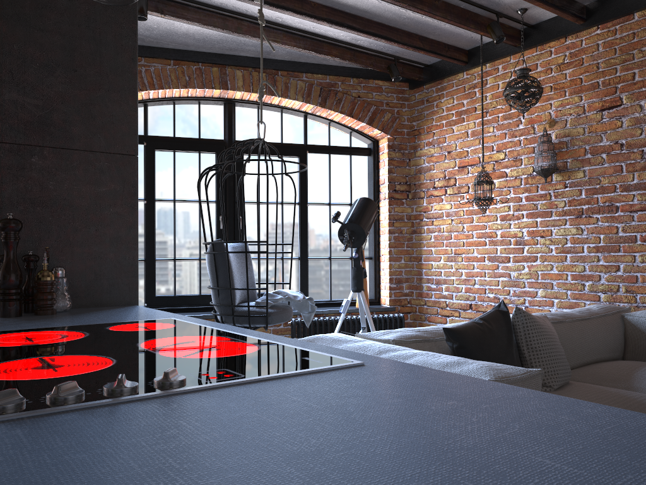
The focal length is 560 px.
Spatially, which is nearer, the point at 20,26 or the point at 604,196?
the point at 20,26

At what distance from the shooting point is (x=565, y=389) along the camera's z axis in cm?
247

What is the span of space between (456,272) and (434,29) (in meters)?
2.00

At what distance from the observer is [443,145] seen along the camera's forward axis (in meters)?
5.01

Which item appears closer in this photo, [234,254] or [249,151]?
[249,151]

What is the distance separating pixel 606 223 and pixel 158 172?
4018 cm

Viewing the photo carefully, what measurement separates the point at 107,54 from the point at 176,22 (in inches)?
99.9

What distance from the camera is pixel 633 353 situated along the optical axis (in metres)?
3.32

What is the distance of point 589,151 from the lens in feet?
12.8

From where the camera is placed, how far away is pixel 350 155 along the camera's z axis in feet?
17.9

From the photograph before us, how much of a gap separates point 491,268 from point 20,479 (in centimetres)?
447

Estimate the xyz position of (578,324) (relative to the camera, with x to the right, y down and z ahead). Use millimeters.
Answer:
(1428, 440, 3131)

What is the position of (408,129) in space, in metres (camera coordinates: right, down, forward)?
(0.82, -1.11, 5.35)

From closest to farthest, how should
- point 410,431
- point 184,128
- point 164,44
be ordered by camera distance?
point 410,431 → point 164,44 → point 184,128

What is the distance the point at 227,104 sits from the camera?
5055mm

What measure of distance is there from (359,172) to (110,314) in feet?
138

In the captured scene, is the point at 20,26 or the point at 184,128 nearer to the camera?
the point at 20,26

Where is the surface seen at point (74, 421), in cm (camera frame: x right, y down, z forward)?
(-24, 17, 54)

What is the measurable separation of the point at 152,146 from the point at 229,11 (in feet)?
4.81

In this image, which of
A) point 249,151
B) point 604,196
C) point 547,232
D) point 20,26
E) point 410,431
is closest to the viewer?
point 410,431

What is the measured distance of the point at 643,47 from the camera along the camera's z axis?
143 inches

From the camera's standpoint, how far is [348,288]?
141ft

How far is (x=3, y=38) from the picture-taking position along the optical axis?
1.66 meters
